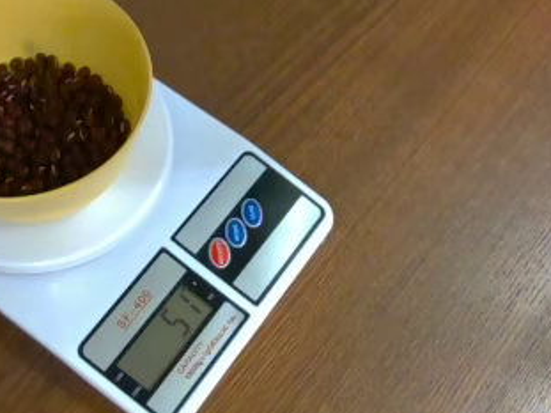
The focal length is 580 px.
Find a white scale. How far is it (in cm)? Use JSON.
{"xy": [142, 284], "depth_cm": 28.5}
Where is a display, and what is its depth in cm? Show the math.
Pixel: (170, 332)
Endpoints: (133, 378), (197, 296)
Apparent span = sqrt((197 - 133)^2 + (378 - 296)^2) = 104 px
Actual span: about 5.1 cm
Depth = focal length * actual span / apparent span = 580 * 5.1 / 104 = 28.4 cm
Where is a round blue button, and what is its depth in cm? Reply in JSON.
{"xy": [252, 211], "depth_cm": 30.5}
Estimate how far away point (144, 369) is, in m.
0.275
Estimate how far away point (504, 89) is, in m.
0.367
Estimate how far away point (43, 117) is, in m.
0.286
